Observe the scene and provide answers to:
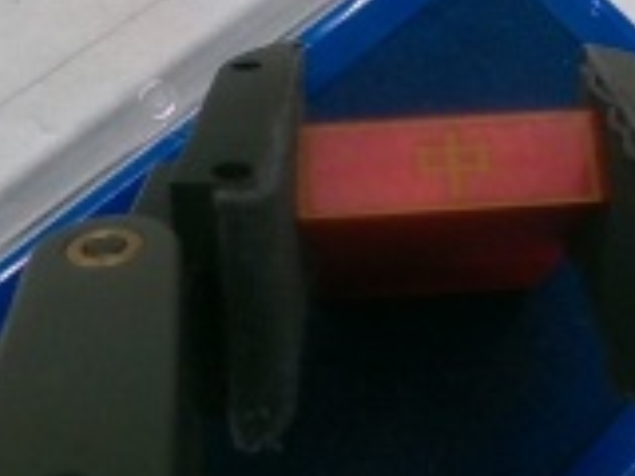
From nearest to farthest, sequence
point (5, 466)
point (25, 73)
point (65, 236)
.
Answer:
point (5, 466) < point (65, 236) < point (25, 73)

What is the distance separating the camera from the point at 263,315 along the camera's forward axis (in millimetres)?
85

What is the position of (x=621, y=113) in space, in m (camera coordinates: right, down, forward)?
(0.034, -0.014, 0.093)

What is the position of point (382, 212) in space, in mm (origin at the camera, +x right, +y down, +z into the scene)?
(7, -3, 97)

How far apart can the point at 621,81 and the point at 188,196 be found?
0.170ft

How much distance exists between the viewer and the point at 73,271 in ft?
0.249

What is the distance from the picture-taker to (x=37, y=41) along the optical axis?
0.150 m

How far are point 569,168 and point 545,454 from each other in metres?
0.043

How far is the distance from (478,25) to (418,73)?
0.044 ft

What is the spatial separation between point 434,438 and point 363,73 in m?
0.056

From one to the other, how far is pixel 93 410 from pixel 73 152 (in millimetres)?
91

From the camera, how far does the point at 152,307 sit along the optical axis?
0.234 ft

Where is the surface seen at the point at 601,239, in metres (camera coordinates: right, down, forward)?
(0.033, 0.000, 0.099)

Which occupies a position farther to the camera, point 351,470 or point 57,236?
point 351,470

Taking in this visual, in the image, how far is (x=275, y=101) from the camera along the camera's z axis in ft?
0.318

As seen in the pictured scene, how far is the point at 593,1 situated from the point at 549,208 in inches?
2.15

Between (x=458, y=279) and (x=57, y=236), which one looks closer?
(x=57, y=236)

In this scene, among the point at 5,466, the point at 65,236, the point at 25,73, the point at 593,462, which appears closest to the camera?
the point at 5,466

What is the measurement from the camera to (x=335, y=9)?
134 millimetres

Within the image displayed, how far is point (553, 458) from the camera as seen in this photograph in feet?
0.391

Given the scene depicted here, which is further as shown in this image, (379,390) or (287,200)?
(379,390)

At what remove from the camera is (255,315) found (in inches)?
3.34

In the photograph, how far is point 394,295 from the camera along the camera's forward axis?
0.410 feet
